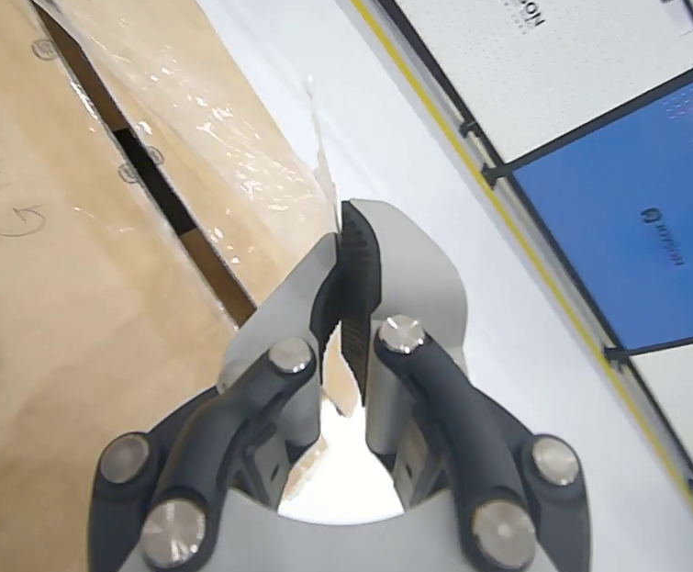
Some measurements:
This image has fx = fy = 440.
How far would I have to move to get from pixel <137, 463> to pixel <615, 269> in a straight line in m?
approx. 3.0 m
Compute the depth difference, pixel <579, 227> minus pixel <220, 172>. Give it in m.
approx. 2.2 m
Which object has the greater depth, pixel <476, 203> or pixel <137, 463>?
pixel <476, 203>
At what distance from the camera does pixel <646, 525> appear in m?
approx. 2.5 m
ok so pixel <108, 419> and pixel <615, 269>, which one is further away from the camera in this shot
pixel <615, 269>
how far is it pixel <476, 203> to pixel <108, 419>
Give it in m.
approx. 2.2 m
